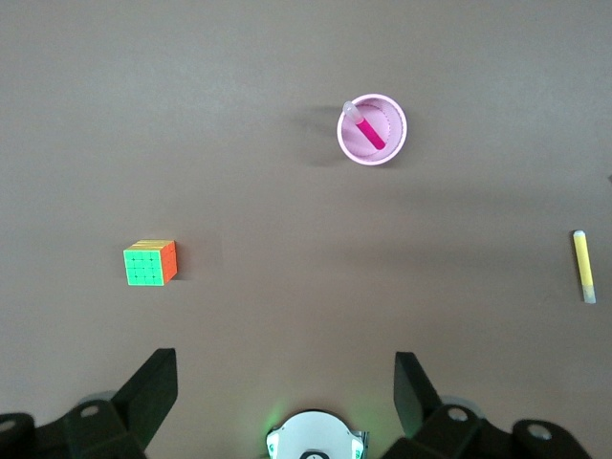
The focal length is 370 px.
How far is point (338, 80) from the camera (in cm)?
55.5
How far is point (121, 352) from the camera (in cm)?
68.8
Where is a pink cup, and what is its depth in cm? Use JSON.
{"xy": [358, 143], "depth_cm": 57.0}
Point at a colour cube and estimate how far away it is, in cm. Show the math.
Pixel: (149, 258)
Edge pixels: (150, 240), (150, 285)
Apparent size = 285 - 240 = 45 px
Real size: about 7.4 cm
Depth = focal length * real size / apparent size = 370 * 7.4 / 45 = 60.8 cm
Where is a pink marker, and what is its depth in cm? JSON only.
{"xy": [351, 112], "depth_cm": 45.9}
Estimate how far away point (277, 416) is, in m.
0.711
